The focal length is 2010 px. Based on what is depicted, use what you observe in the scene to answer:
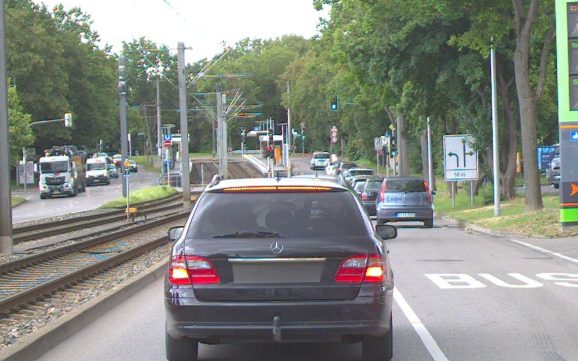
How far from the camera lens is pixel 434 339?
1861 centimetres

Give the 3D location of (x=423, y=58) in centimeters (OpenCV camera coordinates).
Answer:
(471, -425, 7044)

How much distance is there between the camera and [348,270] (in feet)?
47.4

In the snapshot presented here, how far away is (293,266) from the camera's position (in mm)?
14558

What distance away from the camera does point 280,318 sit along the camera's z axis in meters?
14.4

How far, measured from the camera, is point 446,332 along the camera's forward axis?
1938cm

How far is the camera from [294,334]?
1445 centimetres

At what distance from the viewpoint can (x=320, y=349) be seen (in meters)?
14.6

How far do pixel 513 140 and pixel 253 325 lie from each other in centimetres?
4399

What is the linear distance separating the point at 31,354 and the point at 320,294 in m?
2.54

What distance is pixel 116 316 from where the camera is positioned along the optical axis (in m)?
21.1

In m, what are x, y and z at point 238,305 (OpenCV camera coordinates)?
(-0.37, 0.89, 14.45)

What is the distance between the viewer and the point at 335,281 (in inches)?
569

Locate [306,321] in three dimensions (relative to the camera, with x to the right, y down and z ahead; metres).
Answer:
(0.13, 1.01, 14.50)
